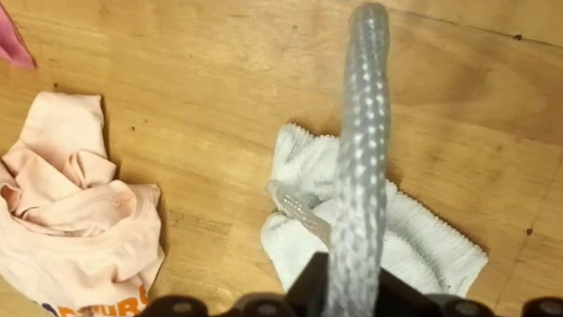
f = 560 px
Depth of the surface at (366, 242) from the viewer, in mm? 151 mm
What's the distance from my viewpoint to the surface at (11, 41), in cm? 56 cm
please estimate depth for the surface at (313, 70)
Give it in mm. 516 mm
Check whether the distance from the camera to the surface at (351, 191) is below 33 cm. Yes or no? yes
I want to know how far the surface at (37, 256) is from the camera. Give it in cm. 55 cm
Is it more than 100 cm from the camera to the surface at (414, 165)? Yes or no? no
